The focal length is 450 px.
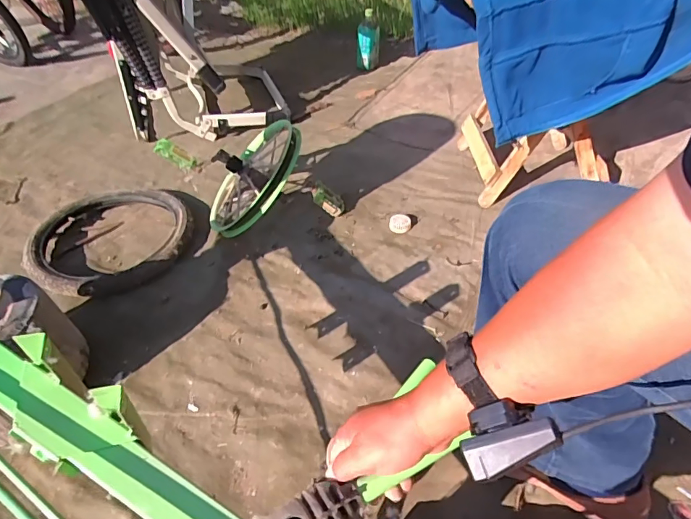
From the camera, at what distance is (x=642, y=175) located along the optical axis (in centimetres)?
120.1

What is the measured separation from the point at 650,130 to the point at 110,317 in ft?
5.451

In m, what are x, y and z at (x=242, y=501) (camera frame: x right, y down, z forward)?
(-0.150, 0.352, 0.655)

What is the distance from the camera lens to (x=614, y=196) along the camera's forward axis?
356 mm

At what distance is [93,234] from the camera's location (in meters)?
1.100

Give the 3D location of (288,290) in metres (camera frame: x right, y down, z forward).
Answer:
(-0.120, 0.065, 0.946)

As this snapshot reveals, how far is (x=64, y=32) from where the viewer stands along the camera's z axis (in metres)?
2.215

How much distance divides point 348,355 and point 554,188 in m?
0.531

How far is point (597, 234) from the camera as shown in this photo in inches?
11.60

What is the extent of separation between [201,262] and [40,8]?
2.100 metres

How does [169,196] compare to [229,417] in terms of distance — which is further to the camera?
[169,196]

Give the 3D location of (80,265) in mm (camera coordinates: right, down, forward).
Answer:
(-600, 14, 1016)

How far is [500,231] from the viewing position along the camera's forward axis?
41.1 centimetres

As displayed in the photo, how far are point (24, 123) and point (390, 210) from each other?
4.283ft

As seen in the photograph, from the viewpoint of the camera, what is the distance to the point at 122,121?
1.485 meters

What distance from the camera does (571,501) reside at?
0.602m

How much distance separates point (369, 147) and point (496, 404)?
1.111 m

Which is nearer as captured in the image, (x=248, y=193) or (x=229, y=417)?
(x=229, y=417)

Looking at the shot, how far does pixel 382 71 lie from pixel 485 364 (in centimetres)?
166.5

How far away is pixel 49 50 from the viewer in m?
2.054

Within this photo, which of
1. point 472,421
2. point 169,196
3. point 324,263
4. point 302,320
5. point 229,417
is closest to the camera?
point 472,421

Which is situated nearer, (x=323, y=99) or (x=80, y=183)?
(x=80, y=183)

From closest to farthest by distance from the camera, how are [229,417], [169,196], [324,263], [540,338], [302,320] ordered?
1. [540,338]
2. [229,417]
3. [302,320]
4. [324,263]
5. [169,196]
